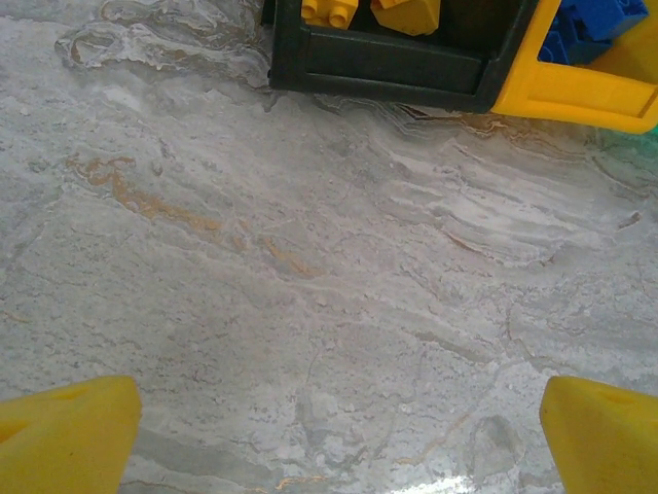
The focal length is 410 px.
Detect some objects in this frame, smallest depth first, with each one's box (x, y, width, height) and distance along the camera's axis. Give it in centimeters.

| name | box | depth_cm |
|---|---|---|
| black plastic bin | [261, 0, 277, 113] | 20.0 |
| yellow plastic bin | [492, 0, 166, 134] | 23.1 |
| blue toy block | [538, 30, 32, 35] | 24.8 |
| blue toy block | [557, 9, 55, 56] | 25.6 |

